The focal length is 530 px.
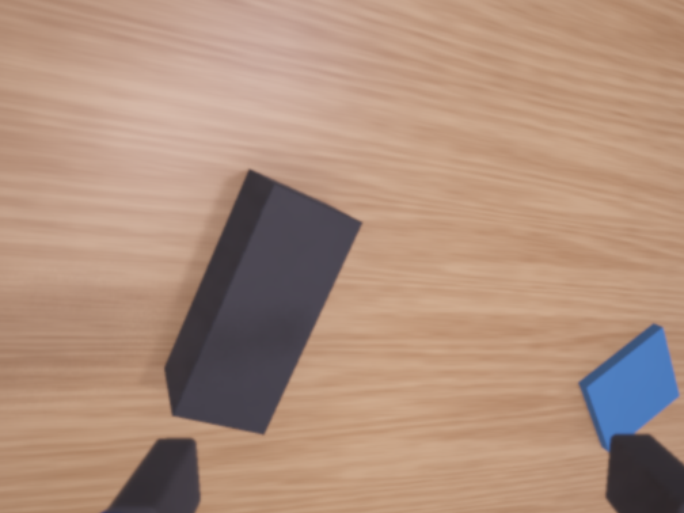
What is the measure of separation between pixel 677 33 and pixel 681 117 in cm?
5.1

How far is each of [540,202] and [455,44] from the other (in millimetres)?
107

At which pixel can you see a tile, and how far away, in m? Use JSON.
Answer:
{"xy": [630, 386], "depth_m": 0.383}

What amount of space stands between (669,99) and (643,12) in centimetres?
5.7

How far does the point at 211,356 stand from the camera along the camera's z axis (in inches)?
8.52

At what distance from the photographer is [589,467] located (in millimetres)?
405

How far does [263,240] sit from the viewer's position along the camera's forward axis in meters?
0.212

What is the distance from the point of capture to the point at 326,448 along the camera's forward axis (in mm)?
307

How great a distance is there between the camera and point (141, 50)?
0.218 meters

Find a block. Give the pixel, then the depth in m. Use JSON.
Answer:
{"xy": [257, 306], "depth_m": 0.218}

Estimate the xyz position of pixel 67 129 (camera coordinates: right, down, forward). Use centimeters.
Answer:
(-11.1, -5.1, 21.6)

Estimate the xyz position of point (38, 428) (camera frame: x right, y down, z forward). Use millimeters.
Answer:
(-140, 79, 243)

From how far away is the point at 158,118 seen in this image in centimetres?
22.7

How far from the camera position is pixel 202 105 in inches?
9.15

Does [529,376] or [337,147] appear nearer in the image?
[337,147]

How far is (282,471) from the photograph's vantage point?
30.0 centimetres

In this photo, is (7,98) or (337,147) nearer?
(7,98)

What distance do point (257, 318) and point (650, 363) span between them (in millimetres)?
311

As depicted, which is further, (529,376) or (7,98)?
(529,376)
